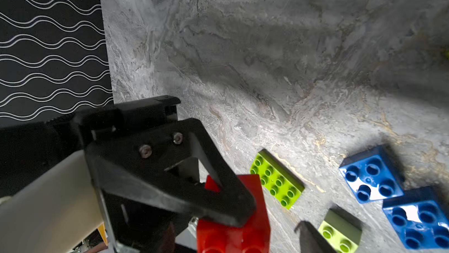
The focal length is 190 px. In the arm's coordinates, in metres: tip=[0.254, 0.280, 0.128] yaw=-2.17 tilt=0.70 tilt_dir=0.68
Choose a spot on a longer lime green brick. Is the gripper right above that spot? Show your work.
Longer lime green brick: pixel (284, 187)
Going straight down, the gripper lands at: (239, 234)
Gap right in the picture ≈ -0.028 m (as if seen from straight overhead; perspective puts the point's pixel right of the landing spot)
Gap up in the picture ≈ -0.042 m (as if seen from straight overhead; perspective puts the point's pixel above the landing spot)
Picture right, in the arm's axes = (cos(yaw), sin(yaw)) = (cos(-2.17), sin(-2.17)) = (-0.564, -0.826)
Picture up, in the arm's axes = (-sin(yaw), cos(yaw)) = (0.826, -0.564)
Move = gap right × picture right + gap up × picture up = -0.028 × (-0.564, -0.826) + (-0.042) × (0.826, -0.564) = (-0.019, 0.047) m
Goal = tip + move = (0.254, 0.280) + (-0.019, 0.047) = (0.235, 0.327) m
Distance to move = √((-0.019)² + 0.047²) = 0.051 m
Lined up (within 0.02 m)? 0.051 ≥ 0.02, so no
